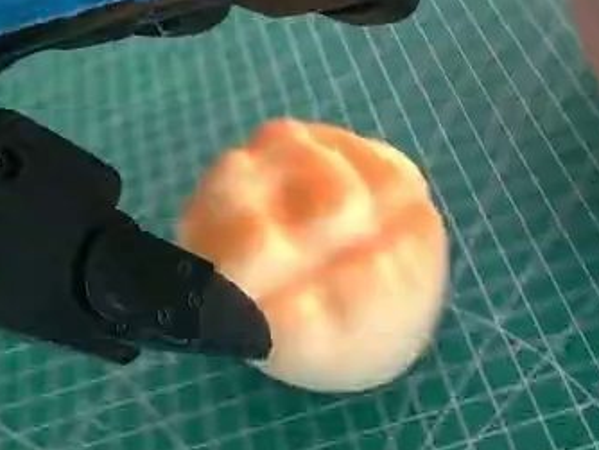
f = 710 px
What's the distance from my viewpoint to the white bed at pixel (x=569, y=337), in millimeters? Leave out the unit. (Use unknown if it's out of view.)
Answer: unknown
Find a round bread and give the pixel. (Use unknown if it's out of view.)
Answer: (x=318, y=250)
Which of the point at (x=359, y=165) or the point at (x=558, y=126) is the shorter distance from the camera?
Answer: point at (x=359, y=165)
